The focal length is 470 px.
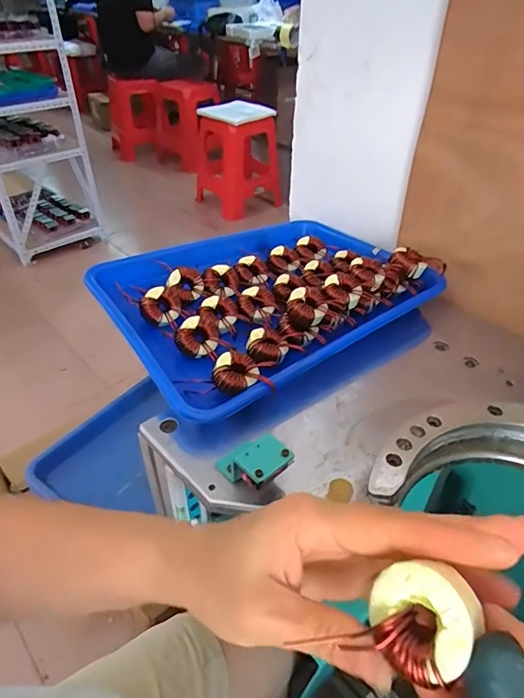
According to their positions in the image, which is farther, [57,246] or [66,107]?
[57,246]

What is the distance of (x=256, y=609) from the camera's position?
0.196 m

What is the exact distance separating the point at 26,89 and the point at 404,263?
223.2 cm

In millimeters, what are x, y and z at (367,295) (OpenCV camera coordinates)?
(106, -54, 471)

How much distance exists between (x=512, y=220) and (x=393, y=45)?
26.9 centimetres

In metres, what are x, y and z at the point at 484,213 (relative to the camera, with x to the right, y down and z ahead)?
(0.224, -0.136, 0.469)

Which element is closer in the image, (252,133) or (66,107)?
(66,107)

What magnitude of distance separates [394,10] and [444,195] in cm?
22.4

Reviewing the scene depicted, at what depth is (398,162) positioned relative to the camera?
63.6cm

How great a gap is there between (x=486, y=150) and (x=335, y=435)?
1.006 feet

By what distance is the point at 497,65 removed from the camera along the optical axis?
40.1 cm

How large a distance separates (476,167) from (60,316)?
75.74 inches

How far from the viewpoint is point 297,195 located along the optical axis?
69.3cm

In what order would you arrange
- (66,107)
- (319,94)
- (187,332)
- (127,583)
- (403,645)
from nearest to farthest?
(403,645), (127,583), (187,332), (319,94), (66,107)

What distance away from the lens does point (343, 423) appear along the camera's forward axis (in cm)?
39.7

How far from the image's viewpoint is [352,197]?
0.678 meters

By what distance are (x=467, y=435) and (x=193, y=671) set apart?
0.358 metres

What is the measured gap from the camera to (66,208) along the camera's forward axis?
2456 mm

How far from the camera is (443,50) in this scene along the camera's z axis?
0.431 meters

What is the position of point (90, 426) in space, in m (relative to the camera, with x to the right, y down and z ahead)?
(-0.271, 0.123, 0.736)

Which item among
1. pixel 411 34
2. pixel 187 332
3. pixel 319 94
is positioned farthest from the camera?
pixel 319 94

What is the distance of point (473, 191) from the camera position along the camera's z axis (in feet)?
1.535

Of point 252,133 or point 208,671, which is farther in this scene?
point 252,133
